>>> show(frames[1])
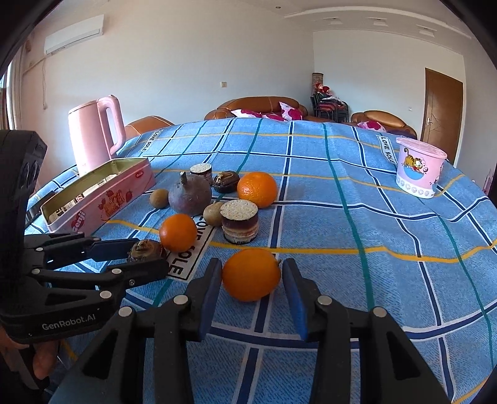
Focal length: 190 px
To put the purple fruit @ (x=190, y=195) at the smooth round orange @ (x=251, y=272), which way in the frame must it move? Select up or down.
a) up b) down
b
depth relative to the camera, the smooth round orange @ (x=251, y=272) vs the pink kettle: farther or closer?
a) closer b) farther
a
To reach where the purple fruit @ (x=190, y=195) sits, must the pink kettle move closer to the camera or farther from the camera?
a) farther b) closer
b
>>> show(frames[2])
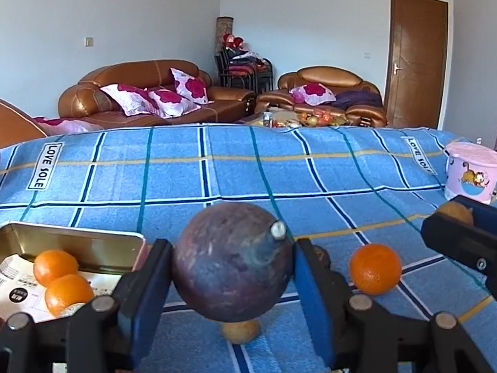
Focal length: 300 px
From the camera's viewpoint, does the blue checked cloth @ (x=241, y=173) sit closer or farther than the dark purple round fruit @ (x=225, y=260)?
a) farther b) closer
a
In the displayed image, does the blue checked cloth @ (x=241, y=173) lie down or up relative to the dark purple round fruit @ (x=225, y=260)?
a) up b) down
a
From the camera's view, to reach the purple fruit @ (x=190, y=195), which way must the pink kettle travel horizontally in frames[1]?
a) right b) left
a
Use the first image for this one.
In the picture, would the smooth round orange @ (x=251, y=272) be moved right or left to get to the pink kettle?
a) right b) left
b
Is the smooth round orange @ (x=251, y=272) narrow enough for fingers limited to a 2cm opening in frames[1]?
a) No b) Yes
a
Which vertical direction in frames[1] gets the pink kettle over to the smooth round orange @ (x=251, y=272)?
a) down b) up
a
